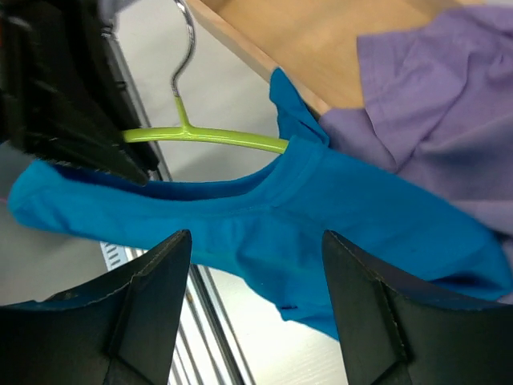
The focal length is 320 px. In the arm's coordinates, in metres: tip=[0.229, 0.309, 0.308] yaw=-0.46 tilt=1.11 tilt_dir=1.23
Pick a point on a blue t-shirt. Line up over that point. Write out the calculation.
Blue t-shirt: at (296, 200)
Where the gripper would land: (310, 256)
Error right in the picture ≈ 0.013 m, after correcting for the viewing angle (in raw pixels, the point is left of the landing spot)
Error up in the picture ≈ 0.029 m
Picture right, in the arm's axes = (cos(yaw), sin(yaw)) = (cos(-0.46), sin(-0.46)) = (0.896, -0.444)
Picture up, in the arm's axes = (-sin(yaw), cos(yaw)) = (0.444, 0.896)
Move = error right × picture right + error up × picture up = 0.013 × (0.896, -0.444) + 0.029 × (0.444, 0.896) = (0.025, 0.020) m
Target = tip + move = (0.229, 0.309) + (0.025, 0.020) = (0.254, 0.329) m
Distance to move = √(0.025² + 0.020²) = 0.032 m
Lined up already (within 0.02 m)? 0.032 ≥ 0.02, so no
